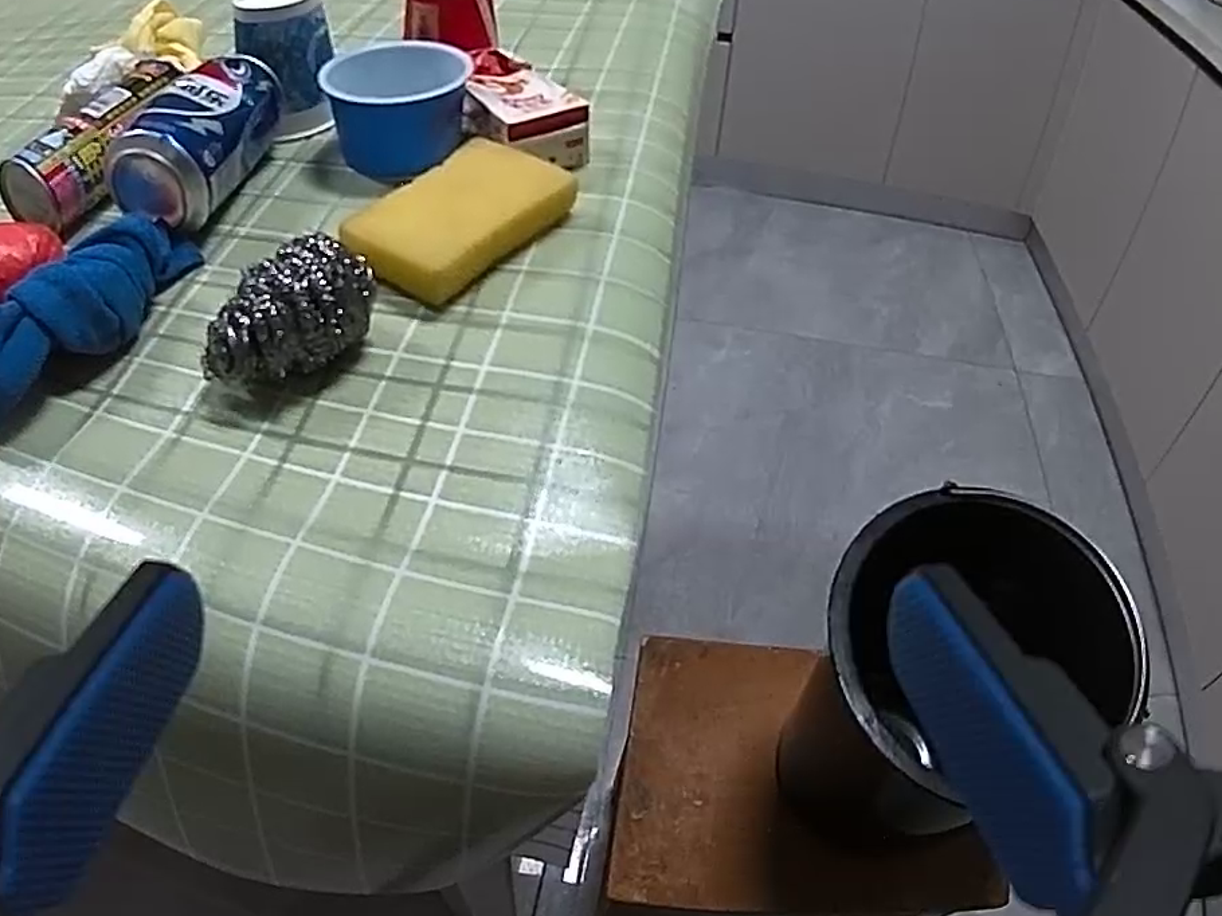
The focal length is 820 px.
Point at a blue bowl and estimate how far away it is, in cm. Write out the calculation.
Pixel: (396, 108)
Endpoints: (335, 128), (467, 91)
Size in pixels = √((467 - 335)² + (128 - 91)²) = 137 px
True size ≈ 7.1 cm
Distance from the camera = focal length × true size / size in pixels = 820 × 7.1 / 137 = 42.5 cm
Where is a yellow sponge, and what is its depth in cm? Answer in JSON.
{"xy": [457, 218], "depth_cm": 35.7}
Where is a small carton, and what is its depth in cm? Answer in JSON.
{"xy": [532, 112], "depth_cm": 41.5}
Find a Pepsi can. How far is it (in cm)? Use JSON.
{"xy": [194, 157], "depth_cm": 35.3}
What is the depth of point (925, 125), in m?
1.760
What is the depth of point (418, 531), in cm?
26.0
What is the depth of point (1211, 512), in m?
0.967
